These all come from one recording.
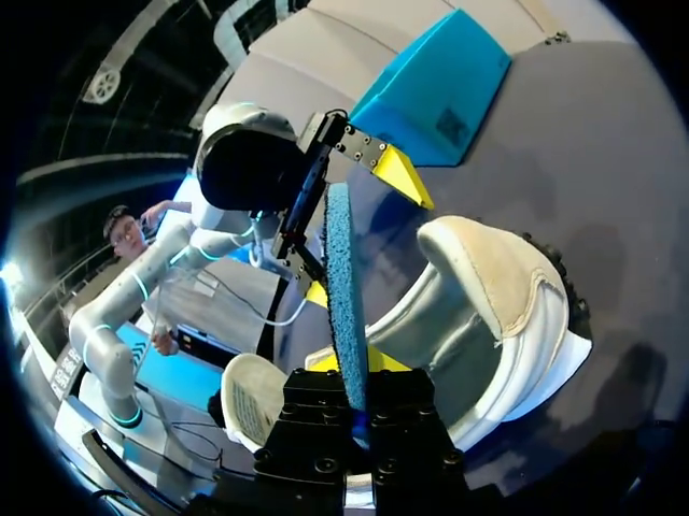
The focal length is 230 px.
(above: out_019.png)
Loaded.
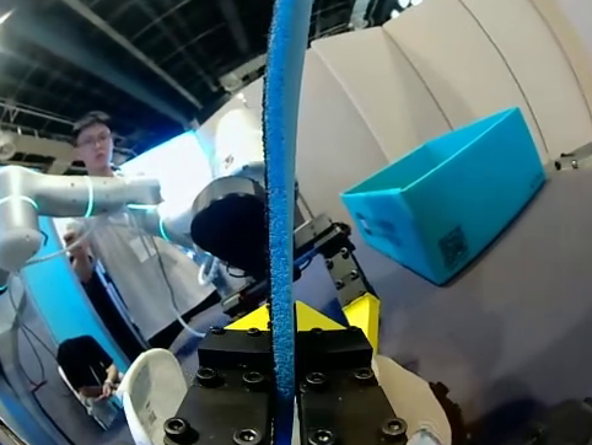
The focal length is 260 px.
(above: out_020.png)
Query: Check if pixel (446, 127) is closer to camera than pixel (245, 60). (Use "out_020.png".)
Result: Yes
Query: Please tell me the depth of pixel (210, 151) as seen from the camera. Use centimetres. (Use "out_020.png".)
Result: 194.4
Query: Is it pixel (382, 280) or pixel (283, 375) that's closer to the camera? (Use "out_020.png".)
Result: pixel (283, 375)
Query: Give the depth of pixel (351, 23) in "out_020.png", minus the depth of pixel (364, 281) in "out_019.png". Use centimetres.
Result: 448.5
